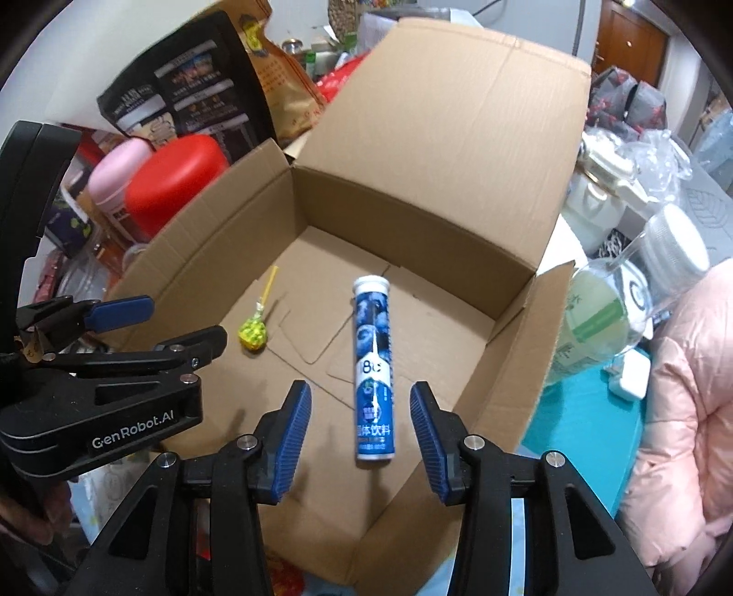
Estimate the distance between the camera and the spot at pixel 250,441. Use centimeters. Leave out the unit.
7.7
Figure out whether the spot at pixel 135,298 or the spot at pixel 276,362 is nearer the camera.
spot at pixel 135,298
need distance the spot at pixel 342,295 to the spot at pixel 477,302
Use centimeters. Leave out the unit.
12.7
What depth would a depth sensor at the camera report for the spot at pixel 477,302 (centimeters)? Leave out the unit.
24.2
Work out how far the spot at pixel 135,298 is from the spot at pixel 276,362. Use centimeters. Leave out the unit.
13.8
What is the depth value of the spot at pixel 342,295 (centimeters)? Leave out the unit.
26.8
